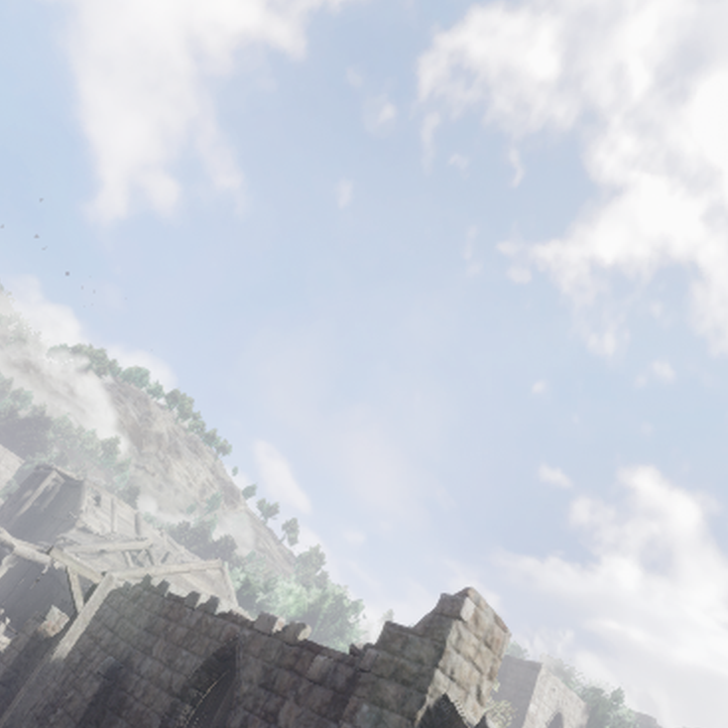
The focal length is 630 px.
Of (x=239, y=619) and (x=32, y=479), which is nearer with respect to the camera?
(x=239, y=619)

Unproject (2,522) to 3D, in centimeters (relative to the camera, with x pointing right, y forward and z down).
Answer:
(-2509, 4349, 1109)

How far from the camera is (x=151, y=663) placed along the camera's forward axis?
1373 cm

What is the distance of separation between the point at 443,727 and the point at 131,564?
113 feet

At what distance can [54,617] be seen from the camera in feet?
60.1

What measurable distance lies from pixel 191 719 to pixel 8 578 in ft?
84.3

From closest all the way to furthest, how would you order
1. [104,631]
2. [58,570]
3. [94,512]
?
[104,631]
[58,570]
[94,512]

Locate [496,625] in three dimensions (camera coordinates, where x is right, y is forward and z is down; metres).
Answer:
(2.01, 9.57, 3.98)

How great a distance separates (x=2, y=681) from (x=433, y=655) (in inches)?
576

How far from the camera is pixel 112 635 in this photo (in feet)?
51.4

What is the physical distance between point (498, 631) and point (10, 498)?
48464 mm

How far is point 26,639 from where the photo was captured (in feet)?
58.9

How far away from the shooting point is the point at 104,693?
45.7 feet

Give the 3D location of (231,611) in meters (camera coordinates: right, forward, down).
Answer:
(-2.80, 13.19, 5.23)

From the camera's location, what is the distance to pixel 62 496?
151ft

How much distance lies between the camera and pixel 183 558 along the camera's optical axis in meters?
66.7

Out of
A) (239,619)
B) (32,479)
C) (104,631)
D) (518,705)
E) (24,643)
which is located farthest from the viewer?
(32,479)

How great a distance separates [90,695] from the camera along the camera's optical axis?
13921mm

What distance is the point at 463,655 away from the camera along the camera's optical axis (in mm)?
9038

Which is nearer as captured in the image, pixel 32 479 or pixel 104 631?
pixel 104 631

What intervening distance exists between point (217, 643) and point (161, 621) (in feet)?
8.54

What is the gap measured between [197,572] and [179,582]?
2.72 ft

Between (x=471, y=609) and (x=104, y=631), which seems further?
(x=104, y=631)
